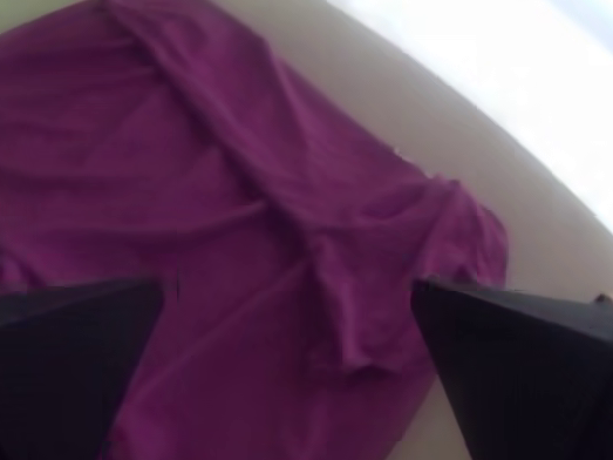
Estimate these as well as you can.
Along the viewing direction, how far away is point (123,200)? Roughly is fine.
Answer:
27 centimeters
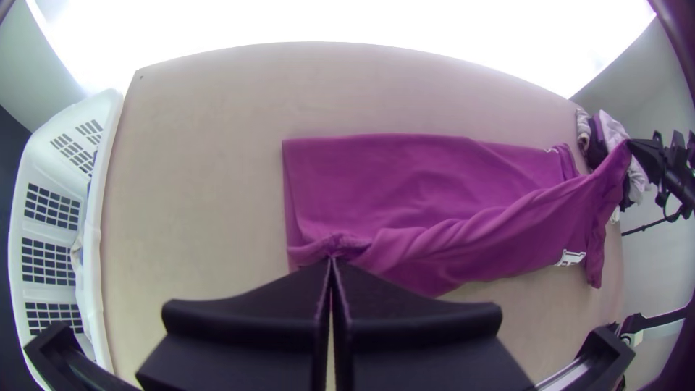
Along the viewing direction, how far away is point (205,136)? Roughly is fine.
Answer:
26 centimeters
